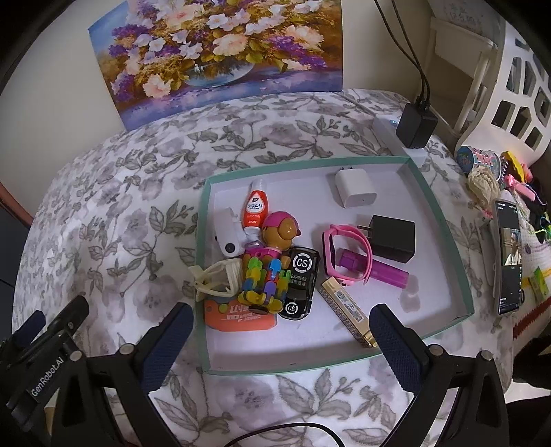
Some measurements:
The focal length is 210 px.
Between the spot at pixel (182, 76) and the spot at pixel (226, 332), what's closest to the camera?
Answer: Closer: the spot at pixel (226, 332)
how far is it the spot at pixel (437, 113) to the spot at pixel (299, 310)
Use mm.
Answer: Best guess: 560 mm.
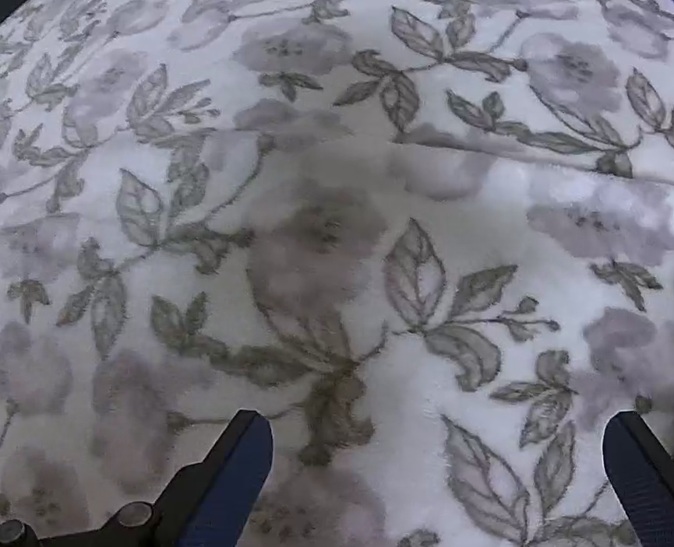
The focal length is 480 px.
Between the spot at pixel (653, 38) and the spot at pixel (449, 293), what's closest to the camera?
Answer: Closer: the spot at pixel (449, 293)
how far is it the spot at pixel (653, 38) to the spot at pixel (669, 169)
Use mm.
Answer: Best guess: 122 mm.
